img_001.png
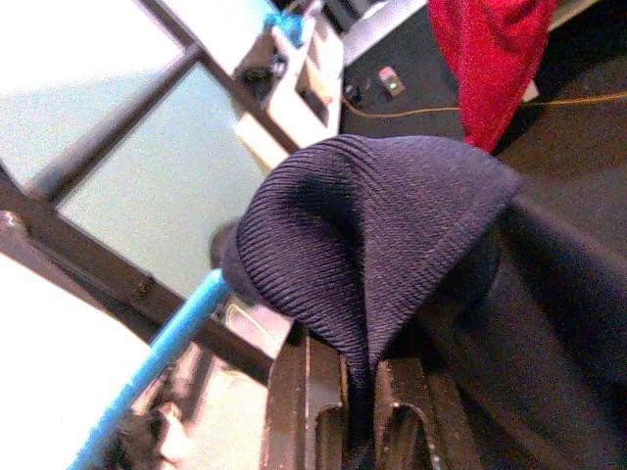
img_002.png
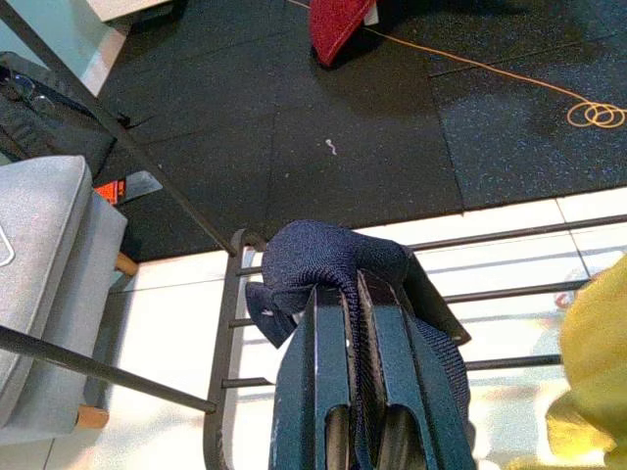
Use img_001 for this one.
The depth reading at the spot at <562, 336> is 3.9 inches.
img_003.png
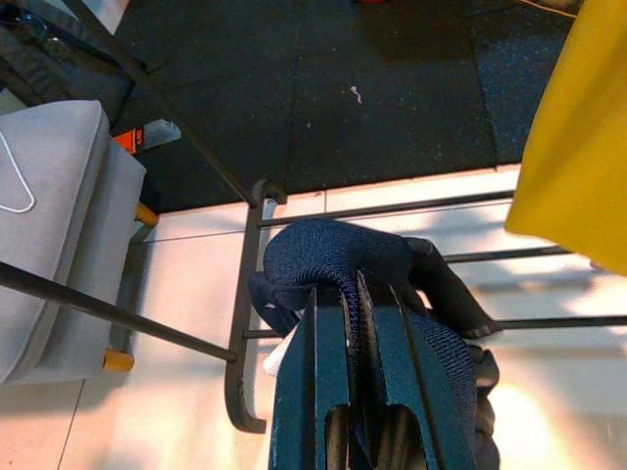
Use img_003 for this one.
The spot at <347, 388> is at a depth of 2.7 inches.
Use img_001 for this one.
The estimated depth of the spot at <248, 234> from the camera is 3.1 inches.
